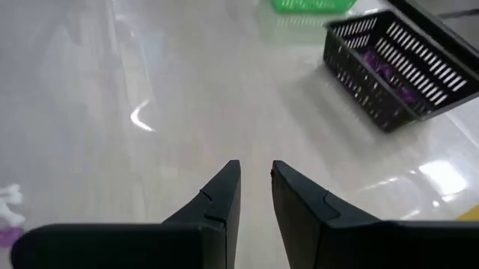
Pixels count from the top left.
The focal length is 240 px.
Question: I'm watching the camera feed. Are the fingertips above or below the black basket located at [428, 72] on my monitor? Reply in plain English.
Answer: In the picture, the fingertips are below the black basket located at [428, 72].

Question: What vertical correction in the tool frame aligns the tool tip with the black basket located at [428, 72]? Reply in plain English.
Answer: It's 22 mm up.

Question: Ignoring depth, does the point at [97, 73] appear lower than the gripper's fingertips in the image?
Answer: No.

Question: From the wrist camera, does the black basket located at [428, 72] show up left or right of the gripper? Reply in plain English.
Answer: My answer: right.

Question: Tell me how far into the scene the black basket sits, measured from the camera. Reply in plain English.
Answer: Somewhere near 292 mm.

